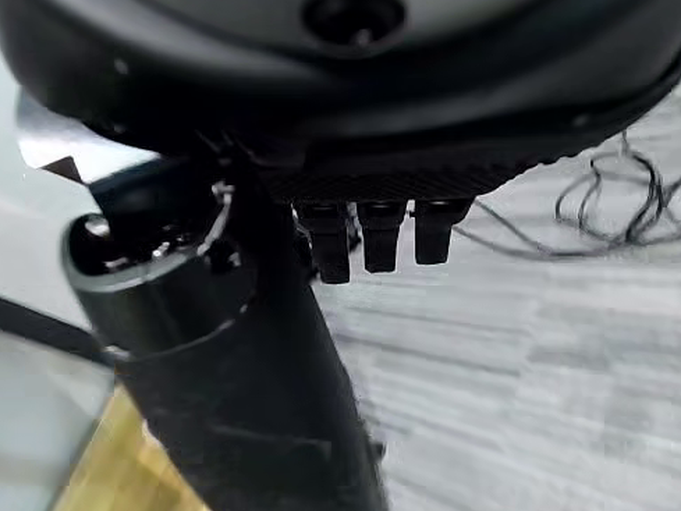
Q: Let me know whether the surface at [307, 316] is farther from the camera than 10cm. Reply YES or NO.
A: NO
